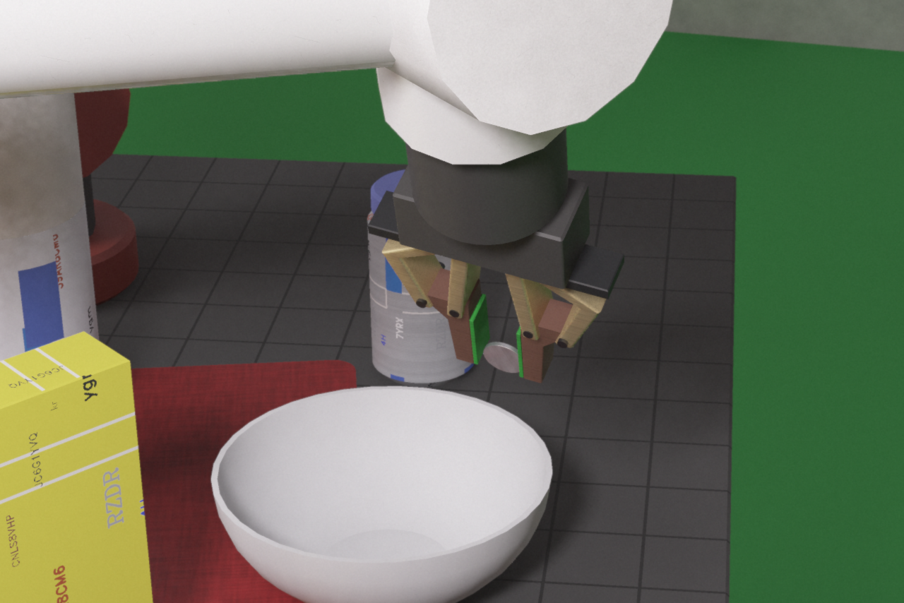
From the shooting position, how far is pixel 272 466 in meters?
1.094

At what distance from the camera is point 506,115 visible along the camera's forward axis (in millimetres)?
681

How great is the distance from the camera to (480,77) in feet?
2.197

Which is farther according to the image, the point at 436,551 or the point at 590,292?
the point at 436,551

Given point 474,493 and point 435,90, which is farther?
point 474,493

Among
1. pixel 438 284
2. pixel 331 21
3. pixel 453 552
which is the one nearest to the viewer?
pixel 331 21

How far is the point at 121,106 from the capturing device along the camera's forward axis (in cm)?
131.4

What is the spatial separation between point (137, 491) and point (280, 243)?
20.34 inches

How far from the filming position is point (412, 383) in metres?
1.236

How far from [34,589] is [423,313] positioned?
0.368m

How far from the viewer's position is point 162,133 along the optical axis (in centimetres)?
408.4

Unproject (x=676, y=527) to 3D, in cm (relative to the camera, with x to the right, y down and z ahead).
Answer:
(11.7, 11.8, 110.3)

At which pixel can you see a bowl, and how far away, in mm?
(382, 494), 1112 mm

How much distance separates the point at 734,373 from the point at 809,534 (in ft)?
1.474

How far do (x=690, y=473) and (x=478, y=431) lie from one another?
0.129 metres

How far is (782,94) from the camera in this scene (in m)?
4.221

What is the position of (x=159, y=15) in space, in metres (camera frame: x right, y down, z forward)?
(-0.089, -0.088, 0.643)

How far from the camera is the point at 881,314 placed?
10.982 ft
